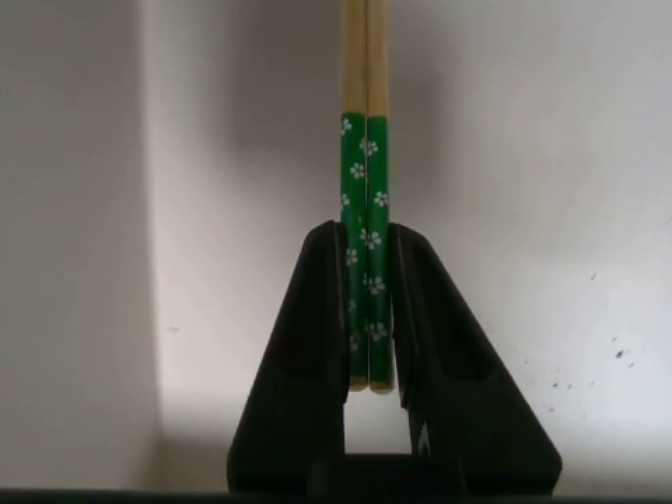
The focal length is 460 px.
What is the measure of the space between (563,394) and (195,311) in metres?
0.17

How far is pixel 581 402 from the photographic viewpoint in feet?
0.64

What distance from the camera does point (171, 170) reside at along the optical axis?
0.20 metres

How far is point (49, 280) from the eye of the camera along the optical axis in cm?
14.3

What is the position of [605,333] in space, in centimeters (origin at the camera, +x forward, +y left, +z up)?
(18.7, -11.0, -3.4)

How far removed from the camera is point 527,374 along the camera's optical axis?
0.20m

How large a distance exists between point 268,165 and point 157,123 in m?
0.05

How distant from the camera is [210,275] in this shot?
20.6 cm

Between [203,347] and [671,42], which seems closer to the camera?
[671,42]

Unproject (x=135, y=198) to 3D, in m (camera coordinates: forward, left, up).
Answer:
(0.187, 0.083, 0.022)

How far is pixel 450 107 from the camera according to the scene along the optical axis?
175 millimetres

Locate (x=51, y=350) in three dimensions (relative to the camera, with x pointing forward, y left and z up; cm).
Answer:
(14.7, 9.2, -3.2)

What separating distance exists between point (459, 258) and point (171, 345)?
14.0 cm

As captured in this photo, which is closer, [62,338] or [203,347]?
[62,338]

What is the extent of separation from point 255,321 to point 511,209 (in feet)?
0.39

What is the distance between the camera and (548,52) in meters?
0.17

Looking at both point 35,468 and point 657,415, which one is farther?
point 657,415

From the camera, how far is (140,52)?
0.18m

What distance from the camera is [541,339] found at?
0.19m

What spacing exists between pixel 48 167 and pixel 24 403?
7.2 centimetres

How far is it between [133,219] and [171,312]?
0.165 feet
